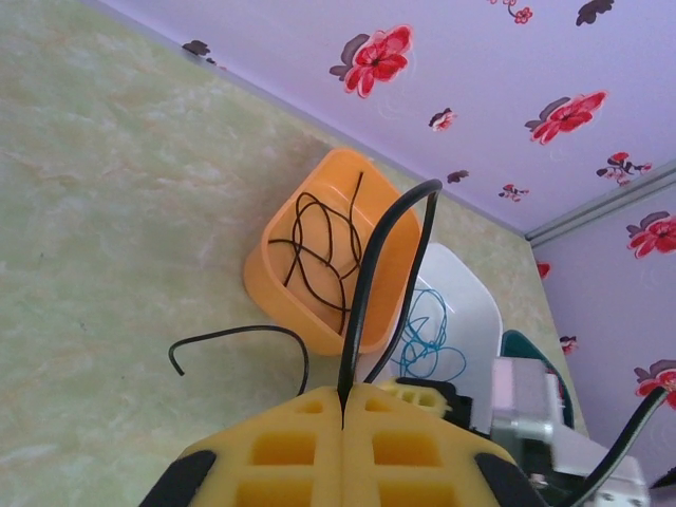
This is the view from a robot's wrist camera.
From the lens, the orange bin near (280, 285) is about 0.362 m away.
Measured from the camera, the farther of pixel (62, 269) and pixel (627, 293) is pixel (627, 293).
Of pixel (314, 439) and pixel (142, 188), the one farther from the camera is pixel (142, 188).
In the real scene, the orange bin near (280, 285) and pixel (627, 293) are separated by 0.741 m, point to point.
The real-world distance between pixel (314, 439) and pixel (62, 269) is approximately 0.327 m.
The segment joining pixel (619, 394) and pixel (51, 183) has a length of 0.915 m.
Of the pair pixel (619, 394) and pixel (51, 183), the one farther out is pixel (619, 394).
